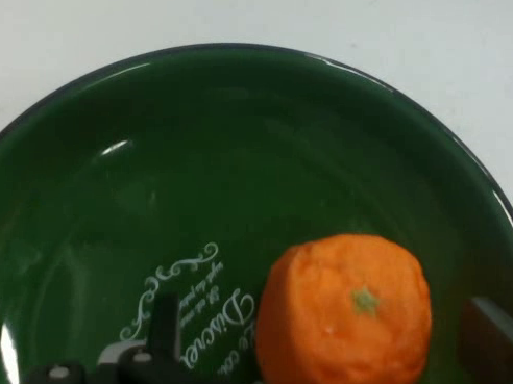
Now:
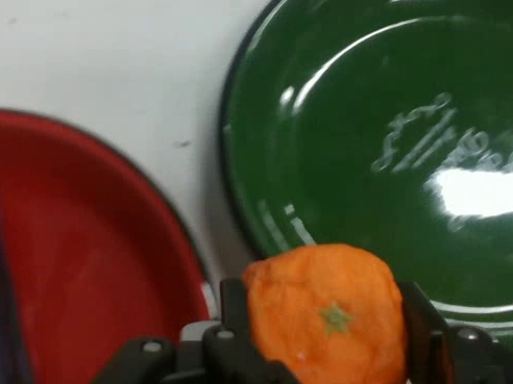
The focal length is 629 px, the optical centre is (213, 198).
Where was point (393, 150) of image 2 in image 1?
[148, 314]
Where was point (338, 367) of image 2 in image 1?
moved
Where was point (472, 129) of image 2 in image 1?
[237, 292]
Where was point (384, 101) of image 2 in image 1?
[142, 251]
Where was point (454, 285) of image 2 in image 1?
out of view
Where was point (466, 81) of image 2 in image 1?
[238, 230]
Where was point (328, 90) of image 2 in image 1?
[79, 235]
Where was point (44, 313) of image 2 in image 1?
out of view
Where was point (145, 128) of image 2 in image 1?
out of view
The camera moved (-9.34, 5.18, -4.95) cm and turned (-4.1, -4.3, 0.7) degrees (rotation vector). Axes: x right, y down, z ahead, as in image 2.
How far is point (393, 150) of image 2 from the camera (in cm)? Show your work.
In image 1: (148, 314)
Lens distortion: small
With the camera's turn undone = (148, 314) rotated by (4.1, 4.3, -0.7) degrees = (197, 268)
Parallax in x = 197 − 393 = -196 px
Pixels from centre = 197 − 213 = -16 px
Depth = (focal length × move right − pixels from centre × move ahead) ÷ parallax = (629 × (-9.34) − (-16) × (-4.95)) ÷ (-196) = (-5874.86 − 79.2) ÷ (-196) = -5954.06 ÷ (-196) = 30.4 cm
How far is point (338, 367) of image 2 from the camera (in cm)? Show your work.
In image 1: it moved, so can't triangulate
Depth ≈ 15.3 cm
